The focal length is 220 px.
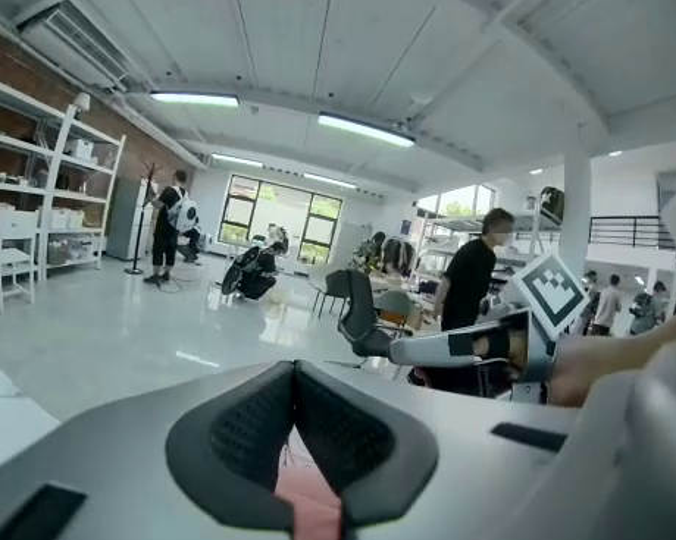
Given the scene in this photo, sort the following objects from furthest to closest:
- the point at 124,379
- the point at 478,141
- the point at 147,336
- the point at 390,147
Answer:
the point at 390,147 → the point at 478,141 → the point at 147,336 → the point at 124,379

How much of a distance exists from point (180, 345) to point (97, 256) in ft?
7.855

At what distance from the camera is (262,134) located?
12.797 feet

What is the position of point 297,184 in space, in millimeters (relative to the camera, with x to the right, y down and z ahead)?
(-925, -2070, 5037)

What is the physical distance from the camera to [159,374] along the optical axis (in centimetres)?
122.2

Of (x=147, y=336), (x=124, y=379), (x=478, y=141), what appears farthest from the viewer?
(x=478, y=141)

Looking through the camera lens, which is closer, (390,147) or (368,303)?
(368,303)

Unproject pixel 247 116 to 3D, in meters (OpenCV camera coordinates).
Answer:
(-1.524, -2.779, 3.237)

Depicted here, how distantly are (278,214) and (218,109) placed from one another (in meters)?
2.659

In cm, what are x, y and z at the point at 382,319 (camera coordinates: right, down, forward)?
(57.7, 62.6, 286.5)

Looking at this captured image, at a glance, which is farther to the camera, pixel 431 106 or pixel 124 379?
pixel 431 106

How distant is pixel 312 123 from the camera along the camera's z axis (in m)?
3.364

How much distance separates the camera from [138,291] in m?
2.230

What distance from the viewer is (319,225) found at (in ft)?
17.444

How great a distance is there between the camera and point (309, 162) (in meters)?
4.684

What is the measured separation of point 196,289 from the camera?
305.0cm

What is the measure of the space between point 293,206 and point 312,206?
0.465 meters

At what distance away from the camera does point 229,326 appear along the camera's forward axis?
2358 mm

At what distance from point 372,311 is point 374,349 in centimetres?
32.7

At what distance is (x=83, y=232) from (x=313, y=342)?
350.6 centimetres

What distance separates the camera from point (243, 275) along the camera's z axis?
3.137m

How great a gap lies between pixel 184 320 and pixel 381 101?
12.201ft
